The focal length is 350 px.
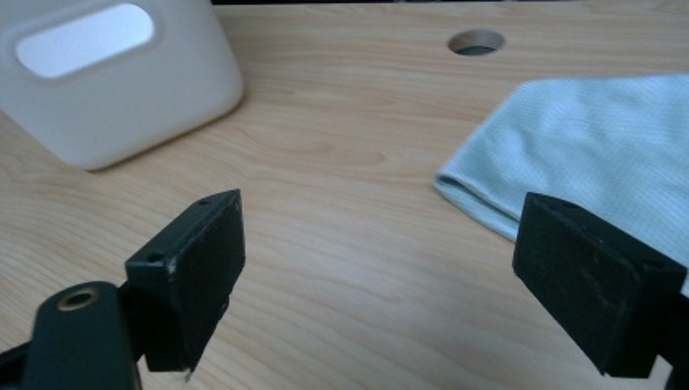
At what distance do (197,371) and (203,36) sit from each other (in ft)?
0.760

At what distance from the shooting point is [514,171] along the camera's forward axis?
0.205m

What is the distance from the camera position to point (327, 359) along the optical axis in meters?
0.166

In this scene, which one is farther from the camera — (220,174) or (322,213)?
(220,174)

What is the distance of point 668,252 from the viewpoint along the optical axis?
0.161 meters

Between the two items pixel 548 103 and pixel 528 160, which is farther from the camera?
pixel 548 103

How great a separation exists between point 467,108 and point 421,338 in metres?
0.177

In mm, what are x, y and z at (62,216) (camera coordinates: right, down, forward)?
(-221, 18, 275)

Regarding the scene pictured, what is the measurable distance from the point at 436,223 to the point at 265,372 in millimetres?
119

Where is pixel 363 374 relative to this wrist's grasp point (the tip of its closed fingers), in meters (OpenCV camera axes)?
(0.000, 0.075, 0.046)

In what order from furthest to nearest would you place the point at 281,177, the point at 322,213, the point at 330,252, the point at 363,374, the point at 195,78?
1. the point at 195,78
2. the point at 281,177
3. the point at 322,213
4. the point at 330,252
5. the point at 363,374

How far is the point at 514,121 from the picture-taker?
231 mm

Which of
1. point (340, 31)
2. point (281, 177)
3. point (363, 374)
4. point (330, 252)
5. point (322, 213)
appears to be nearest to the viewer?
point (363, 374)

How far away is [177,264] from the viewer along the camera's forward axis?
66 mm

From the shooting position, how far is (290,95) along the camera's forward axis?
327 millimetres

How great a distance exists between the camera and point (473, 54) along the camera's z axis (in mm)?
317

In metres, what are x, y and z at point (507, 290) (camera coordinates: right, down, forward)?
(0.079, 0.046, 0.171)

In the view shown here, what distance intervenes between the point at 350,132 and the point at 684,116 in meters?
0.204

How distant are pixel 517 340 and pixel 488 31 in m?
0.289

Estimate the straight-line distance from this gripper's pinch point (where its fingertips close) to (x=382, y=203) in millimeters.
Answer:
110

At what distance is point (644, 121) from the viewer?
0.209 meters

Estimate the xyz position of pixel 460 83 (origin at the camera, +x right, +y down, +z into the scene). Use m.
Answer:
(0.095, -0.091, 0.288)

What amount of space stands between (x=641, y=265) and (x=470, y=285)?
120 mm

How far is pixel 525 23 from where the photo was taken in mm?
330

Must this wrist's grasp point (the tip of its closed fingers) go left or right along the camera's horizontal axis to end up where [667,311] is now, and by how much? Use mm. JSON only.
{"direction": "right", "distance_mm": 48}

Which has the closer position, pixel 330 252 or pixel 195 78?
pixel 330 252

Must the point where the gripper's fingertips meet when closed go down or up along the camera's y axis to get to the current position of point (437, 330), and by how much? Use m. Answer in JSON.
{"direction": "down", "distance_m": 0.057}
